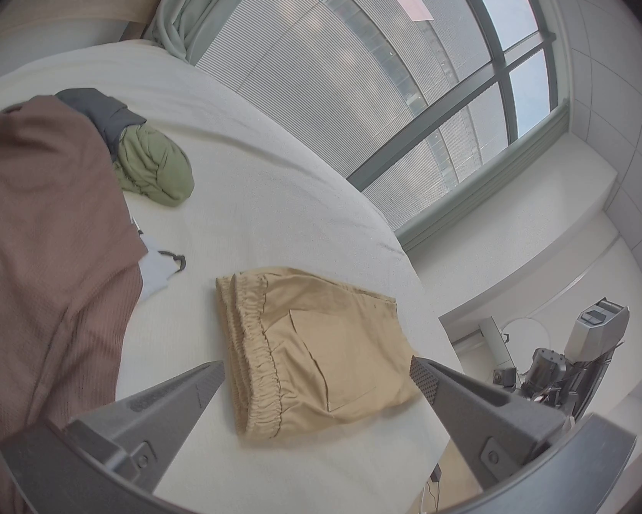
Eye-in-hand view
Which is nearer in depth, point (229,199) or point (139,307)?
point (139,307)
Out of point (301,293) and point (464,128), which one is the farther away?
point (464,128)
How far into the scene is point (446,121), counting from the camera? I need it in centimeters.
about 111.9 cm
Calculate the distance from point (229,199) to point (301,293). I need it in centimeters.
about 19.4 cm
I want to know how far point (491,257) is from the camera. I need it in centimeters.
about 156.9 cm
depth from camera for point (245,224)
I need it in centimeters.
about 29.5 cm
